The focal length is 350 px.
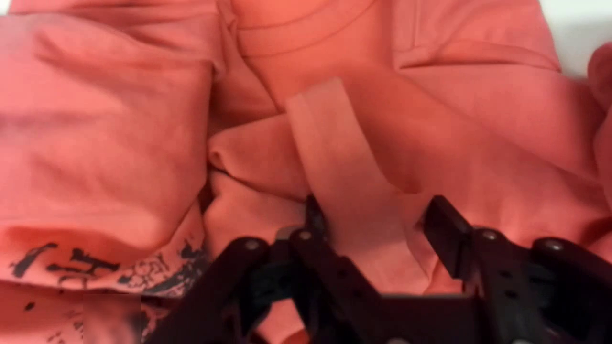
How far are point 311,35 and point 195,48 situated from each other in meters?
0.054

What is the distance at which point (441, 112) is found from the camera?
6.41 inches

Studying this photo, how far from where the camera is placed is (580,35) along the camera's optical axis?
151 mm

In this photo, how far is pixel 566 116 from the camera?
5.66 inches

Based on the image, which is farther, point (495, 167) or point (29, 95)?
point (495, 167)

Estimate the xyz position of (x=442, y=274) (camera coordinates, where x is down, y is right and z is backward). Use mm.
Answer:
(48, 63, -165)

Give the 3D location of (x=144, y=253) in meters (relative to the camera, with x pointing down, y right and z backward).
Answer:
(0.031, -0.064, -0.138)

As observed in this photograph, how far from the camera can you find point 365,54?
0.533 ft

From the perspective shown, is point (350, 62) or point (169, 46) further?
point (350, 62)

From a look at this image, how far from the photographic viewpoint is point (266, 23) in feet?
0.540

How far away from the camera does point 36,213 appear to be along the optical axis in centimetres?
12.8

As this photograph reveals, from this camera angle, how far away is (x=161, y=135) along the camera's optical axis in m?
0.133

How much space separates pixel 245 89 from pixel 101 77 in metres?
0.058

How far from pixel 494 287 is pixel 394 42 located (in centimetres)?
10.5

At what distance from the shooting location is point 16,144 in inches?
5.00

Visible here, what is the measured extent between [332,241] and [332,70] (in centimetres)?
8.0

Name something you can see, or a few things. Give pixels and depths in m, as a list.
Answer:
- shirt (110,144): 0.128 m
- fabric (339,153): 0.144 m
